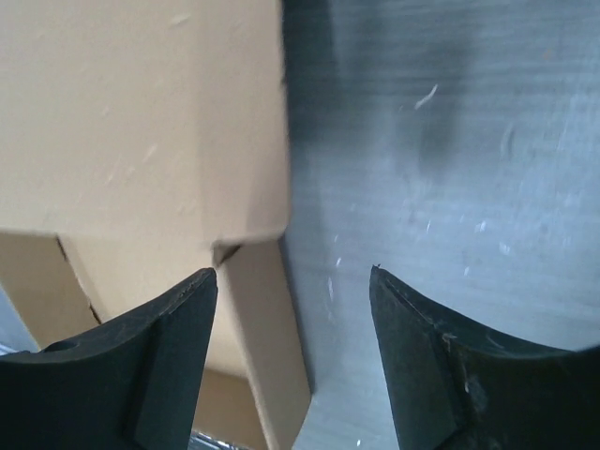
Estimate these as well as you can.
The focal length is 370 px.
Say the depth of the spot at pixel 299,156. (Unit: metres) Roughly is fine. 0.21 metres, roughly.
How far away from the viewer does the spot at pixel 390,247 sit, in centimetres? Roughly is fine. I'd say 22 centimetres.
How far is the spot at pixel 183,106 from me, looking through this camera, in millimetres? Close to 183 millimetres.
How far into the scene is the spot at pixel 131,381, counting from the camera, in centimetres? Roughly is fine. I'd estimate 7 centimetres.
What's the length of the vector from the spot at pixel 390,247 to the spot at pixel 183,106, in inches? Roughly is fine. About 5 inches apart.
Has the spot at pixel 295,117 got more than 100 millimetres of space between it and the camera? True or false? true
